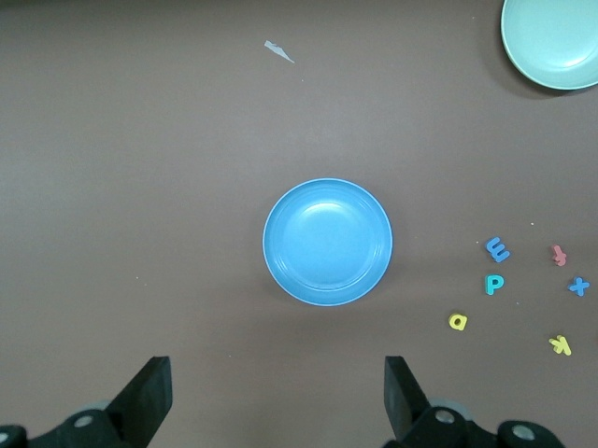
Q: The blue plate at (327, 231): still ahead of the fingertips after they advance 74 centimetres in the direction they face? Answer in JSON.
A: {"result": false}
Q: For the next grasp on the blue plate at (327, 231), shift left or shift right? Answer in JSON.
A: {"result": "right"}
